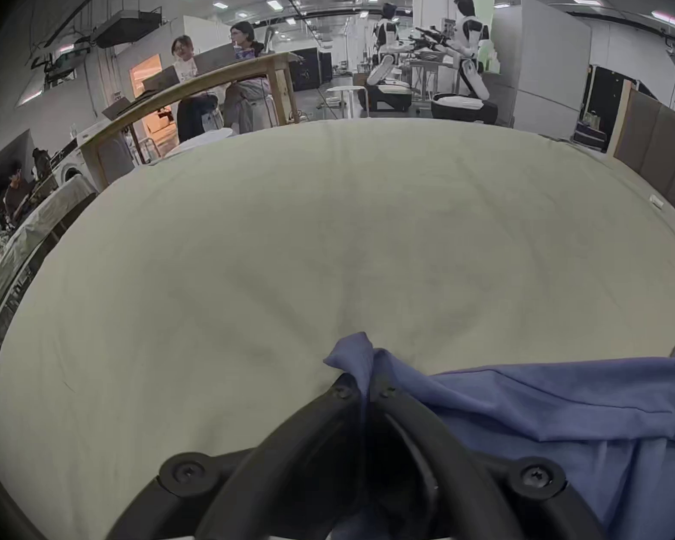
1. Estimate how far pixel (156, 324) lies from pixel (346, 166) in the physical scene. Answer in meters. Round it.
It's about 0.30 meters.
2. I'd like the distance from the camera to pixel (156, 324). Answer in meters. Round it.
Roughly 0.17 meters from the viewpoint.
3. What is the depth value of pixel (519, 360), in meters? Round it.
0.11 meters, roughly.
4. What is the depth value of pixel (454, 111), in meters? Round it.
Looks like 1.93 meters.
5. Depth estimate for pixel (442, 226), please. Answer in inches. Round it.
Around 8 inches.
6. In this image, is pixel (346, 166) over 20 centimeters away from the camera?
Yes
